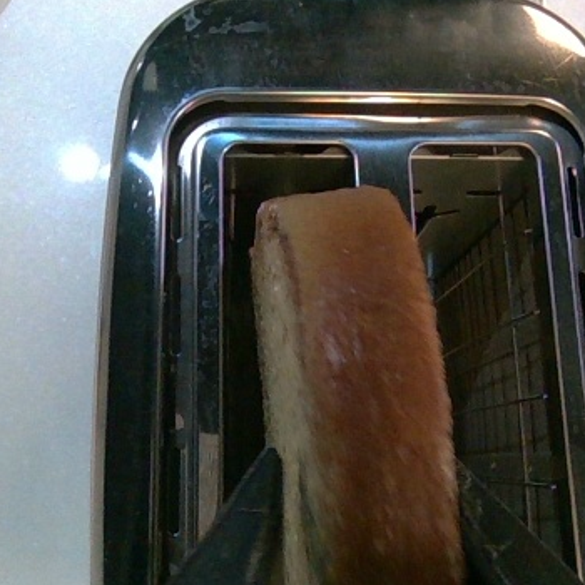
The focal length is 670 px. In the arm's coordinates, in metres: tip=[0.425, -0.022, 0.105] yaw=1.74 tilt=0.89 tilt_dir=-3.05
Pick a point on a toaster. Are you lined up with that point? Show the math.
Toaster: at (146, 335)
Where the gripper would land if lowered straight down: (356, 474)
Error right in the picture ~ -0.043 m
Error up in the picture ~ 0.044 m
Picture right, in the arm's axes = (cos(yaw), sin(yaw)) = (cos(1.74), sin(1.74)) = (-0.168, 0.986)
Picture up, in the arm's axes = (-sin(yaw), cos(yaw)) = (-0.986, -0.168)
Move = error right * picture right + error up * picture up = -0.043 * (-0.168, 0.986) + 0.044 * (-0.986, -0.168) = (-0.036, -0.050) m
Goal = tip + move = (0.425, -0.022) + (-0.036, -0.050) = (0.389, -0.072) m
Distance to move = sqrt((-0.036)**2 + (-0.050)**2) = 0.062 m
Lined up (within 0.02 m)? 0.062 >= 0.02, so no
